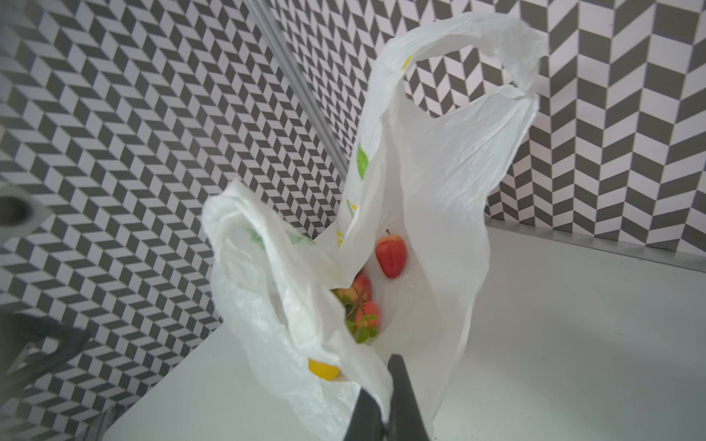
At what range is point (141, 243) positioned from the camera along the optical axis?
513 millimetres

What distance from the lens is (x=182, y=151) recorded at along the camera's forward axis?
0.53m

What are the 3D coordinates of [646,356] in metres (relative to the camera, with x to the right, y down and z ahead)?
(0.258, 0.115, 0.223)

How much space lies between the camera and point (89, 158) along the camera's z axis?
44.5 cm

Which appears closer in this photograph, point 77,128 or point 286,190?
point 77,128

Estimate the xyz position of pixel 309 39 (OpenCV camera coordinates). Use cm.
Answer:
(-10.4, -34.0, 49.1)

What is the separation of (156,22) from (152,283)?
1.597 ft

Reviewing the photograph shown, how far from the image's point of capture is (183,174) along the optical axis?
1.758 feet

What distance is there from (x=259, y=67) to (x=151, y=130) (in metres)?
0.26

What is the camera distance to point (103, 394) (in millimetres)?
528

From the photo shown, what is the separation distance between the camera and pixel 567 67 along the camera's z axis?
240 millimetres

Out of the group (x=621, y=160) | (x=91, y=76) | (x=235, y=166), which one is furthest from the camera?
(x=235, y=166)

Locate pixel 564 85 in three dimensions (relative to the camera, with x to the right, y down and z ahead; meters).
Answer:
(0.205, -0.130, 0.250)

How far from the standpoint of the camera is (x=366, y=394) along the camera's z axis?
0.234ft

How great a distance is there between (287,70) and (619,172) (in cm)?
62.5

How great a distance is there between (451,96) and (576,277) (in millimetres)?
271

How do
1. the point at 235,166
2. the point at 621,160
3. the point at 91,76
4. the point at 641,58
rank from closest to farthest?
the point at 641,58 < the point at 621,160 < the point at 91,76 < the point at 235,166

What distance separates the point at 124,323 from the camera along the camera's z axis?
52.7 cm

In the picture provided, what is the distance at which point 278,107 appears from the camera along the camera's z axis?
0.63 meters

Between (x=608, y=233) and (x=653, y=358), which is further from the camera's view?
(x=608, y=233)

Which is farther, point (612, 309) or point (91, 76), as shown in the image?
point (91, 76)

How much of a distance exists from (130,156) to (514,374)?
2.288 feet

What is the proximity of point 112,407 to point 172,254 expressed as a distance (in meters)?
0.33
